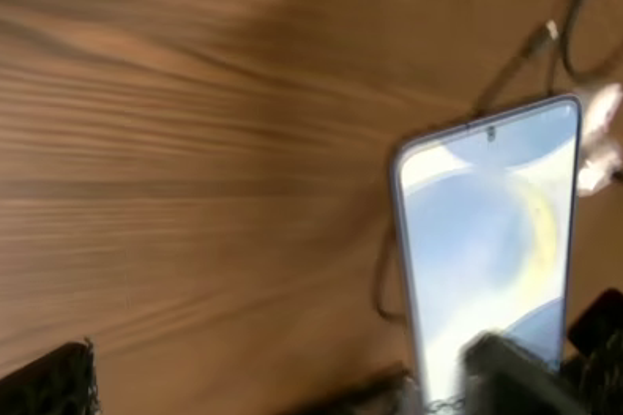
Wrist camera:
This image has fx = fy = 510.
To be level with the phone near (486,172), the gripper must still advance 10 cm.
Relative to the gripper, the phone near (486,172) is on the right.
